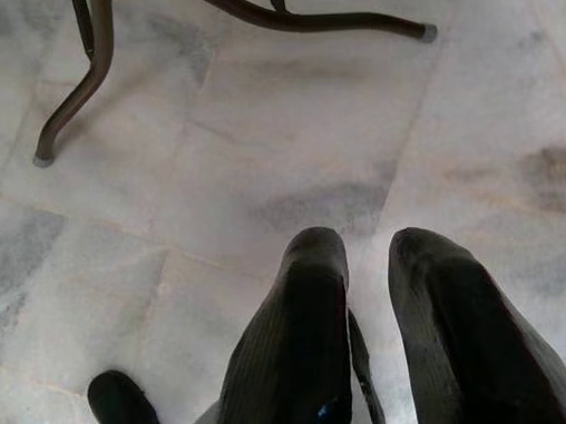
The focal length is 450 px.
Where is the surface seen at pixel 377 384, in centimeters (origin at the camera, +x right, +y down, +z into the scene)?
(13.1, 24.0, 61.8)

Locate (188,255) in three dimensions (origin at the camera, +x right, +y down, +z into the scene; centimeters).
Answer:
(-14.2, 6.6, 68.8)

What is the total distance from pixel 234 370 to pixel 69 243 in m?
0.742

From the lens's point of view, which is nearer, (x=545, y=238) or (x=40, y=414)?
(x=545, y=238)

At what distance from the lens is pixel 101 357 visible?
2.251ft

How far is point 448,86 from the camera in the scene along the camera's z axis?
2.166 feet

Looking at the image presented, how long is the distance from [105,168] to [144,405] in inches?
14.57

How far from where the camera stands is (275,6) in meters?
0.569

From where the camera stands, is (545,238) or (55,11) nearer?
(545,238)

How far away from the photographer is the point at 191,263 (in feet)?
2.248

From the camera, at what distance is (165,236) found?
699mm

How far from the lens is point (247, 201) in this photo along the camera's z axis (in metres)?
0.685

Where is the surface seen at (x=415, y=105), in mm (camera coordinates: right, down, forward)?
(198, -160, 664)

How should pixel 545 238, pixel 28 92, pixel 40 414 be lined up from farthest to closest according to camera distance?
pixel 28 92 → pixel 40 414 → pixel 545 238

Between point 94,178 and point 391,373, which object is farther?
point 94,178

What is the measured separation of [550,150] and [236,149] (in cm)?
46.2

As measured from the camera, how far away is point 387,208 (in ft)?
2.128

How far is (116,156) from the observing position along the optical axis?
0.737 meters

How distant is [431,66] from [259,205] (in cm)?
33.5

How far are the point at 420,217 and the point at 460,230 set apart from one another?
59mm

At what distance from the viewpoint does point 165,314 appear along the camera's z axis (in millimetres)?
680

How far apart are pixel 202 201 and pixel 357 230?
0.789ft

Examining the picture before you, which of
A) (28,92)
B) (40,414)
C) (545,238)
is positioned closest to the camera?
(545,238)
